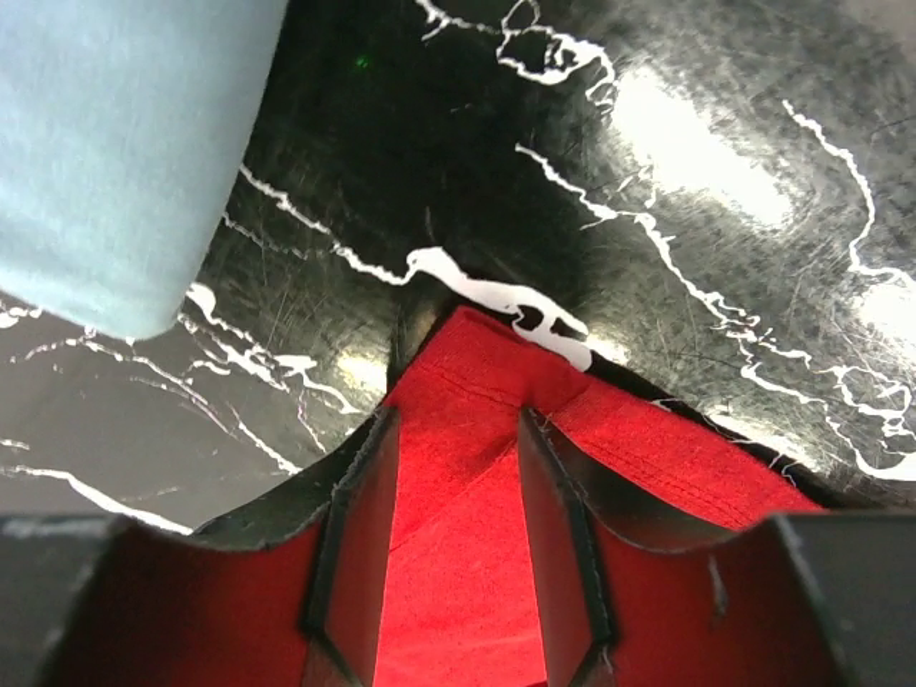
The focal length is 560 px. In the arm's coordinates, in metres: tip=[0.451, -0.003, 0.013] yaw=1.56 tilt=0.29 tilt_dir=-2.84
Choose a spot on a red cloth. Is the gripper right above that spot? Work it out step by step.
Red cloth: at (460, 616)
Where the gripper would land: (458, 415)
Gap right in the picture ≈ -0.001 m
Gap up in the picture ≈ -0.099 m
Picture right, in the arm's axes = (cos(yaw), sin(yaw)) = (cos(1.56), sin(1.56)) = (0.011, 1.000)
Picture up, in the arm's axes = (-sin(yaw), cos(yaw)) = (-1.000, 0.011)
Move = gap right * picture right + gap up * picture up = -0.001 * (0.011, 1.000) + (-0.099) * (-1.000, 0.011) = (0.099, -0.002) m
Target = tip + move = (0.451, -0.003) + (0.099, -0.002) = (0.550, -0.005) m
Length of the move = sqrt(0.099^2 + (-0.002)^2) = 0.099 m
Lined up (within 0.02 m)? 0.099 >= 0.02, so no
